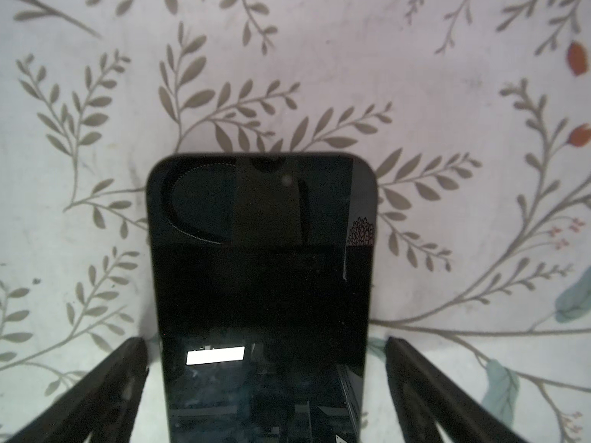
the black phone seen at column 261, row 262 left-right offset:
1 millimetre to the left
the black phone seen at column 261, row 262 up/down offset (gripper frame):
32 millimetres up
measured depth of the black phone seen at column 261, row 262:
87 millimetres
